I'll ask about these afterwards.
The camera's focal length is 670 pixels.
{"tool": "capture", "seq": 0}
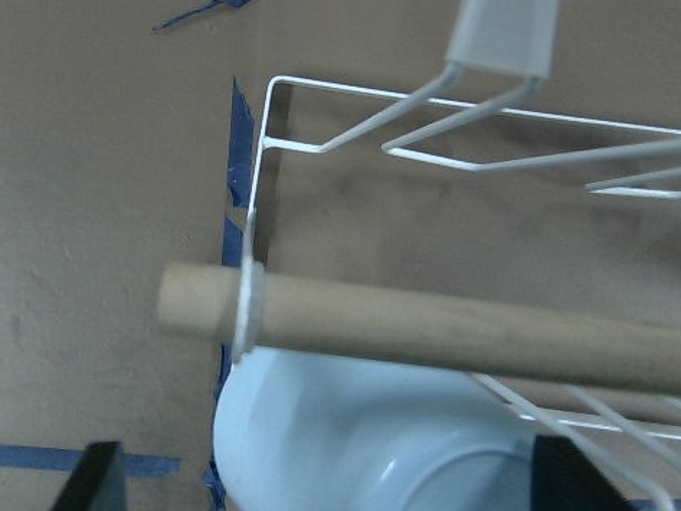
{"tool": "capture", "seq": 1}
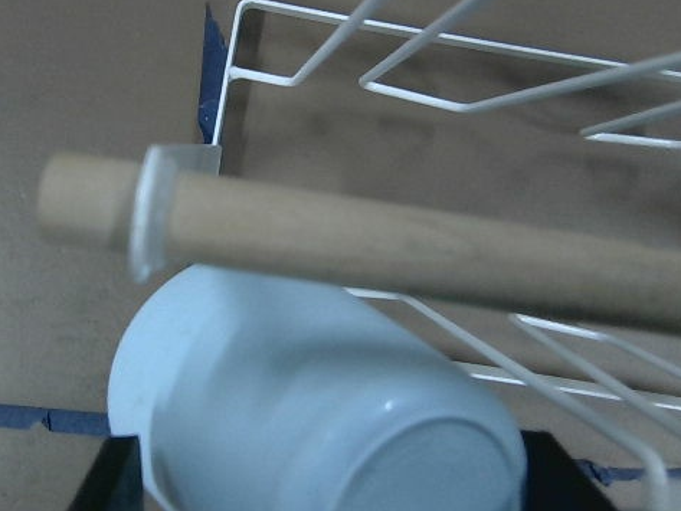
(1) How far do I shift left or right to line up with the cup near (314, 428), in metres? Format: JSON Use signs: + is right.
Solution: {"right_m": -0.005}
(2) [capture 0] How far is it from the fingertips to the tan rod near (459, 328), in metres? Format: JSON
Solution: {"answer_m": 0.062}
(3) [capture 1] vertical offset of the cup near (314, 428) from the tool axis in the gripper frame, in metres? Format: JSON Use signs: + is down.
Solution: {"down_m": -0.028}
